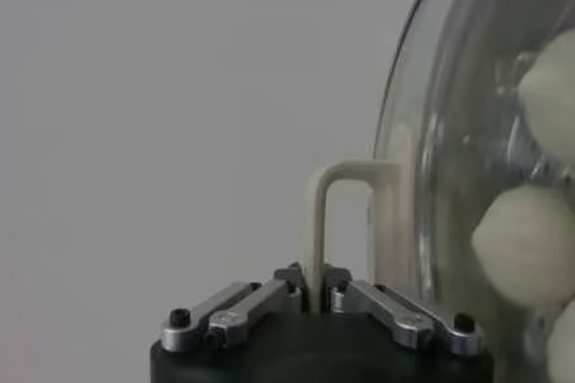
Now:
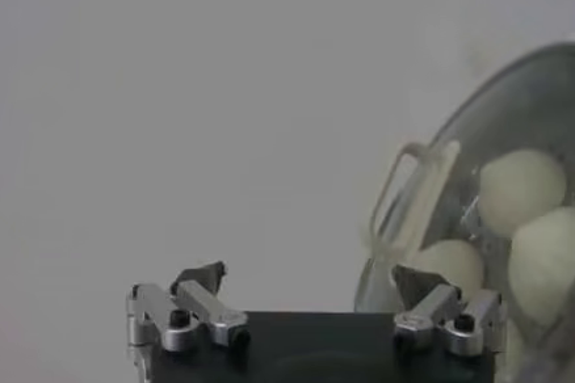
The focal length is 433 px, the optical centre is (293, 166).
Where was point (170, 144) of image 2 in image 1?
[139, 196]
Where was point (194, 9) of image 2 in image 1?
[100, 34]
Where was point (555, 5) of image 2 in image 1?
out of view
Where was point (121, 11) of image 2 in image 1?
[20, 73]
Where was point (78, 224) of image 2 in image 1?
[80, 327]
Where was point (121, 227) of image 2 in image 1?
[127, 310]
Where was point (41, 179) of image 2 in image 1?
[19, 295]
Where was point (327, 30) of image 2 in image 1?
out of view
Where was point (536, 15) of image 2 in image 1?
out of view
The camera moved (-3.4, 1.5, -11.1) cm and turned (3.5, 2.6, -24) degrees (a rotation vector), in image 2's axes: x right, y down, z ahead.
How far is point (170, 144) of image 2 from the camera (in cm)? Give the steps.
Match in image 1: (139, 196)
Lens distortion: small
Without the rotation = (139, 196) rotated by (-3.5, -2.6, 24) degrees = (112, 152)
Disparity in x = 112 − 170 = -58 px
Pixels from centre = 112 − 293 = -181 px
Depth = (focal length × move right − pixels from centre × move ahead) / disparity = (433 × (-3.4) − (-181) × (-11.1)) / (-58) = (-1472.2 − 2009.1) / (-58) = -3481.3 / (-58) = 60.0 cm
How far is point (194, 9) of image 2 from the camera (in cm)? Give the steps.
Match in image 1: (100, 34)
Lens distortion: small
Without the rotation = (100, 34) rotated by (-3.5, -2.6, 24) degrees = (146, -11)
Disparity in x = 146 − 194 = -48 px
Pixels from centre = 146 − 293 = -147 px
Depth = (focal length × move right − pixels from centre × move ahead) / disparity = (433 × (-3.4) − (-147) × (-11.1)) / (-48) = (-1472.2 − 1631.7) / (-48) = -3103.9 / (-48) = 64.7 cm
